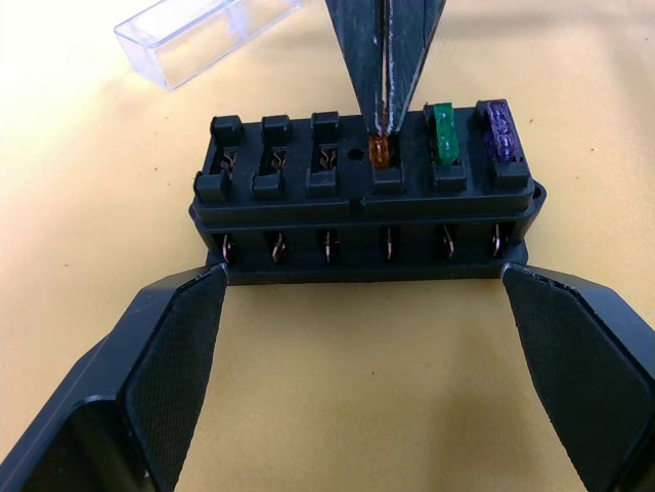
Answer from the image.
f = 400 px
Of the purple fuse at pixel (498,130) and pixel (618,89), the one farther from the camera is pixel (618,89).
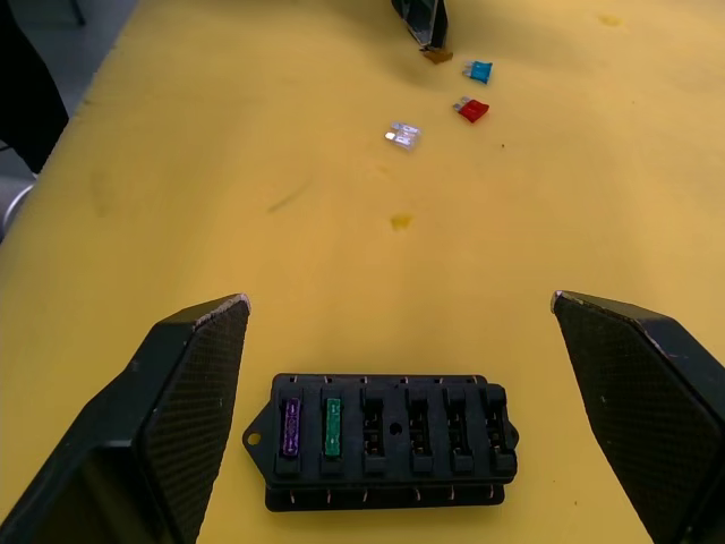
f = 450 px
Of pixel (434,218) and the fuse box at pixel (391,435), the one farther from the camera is pixel (434,218).
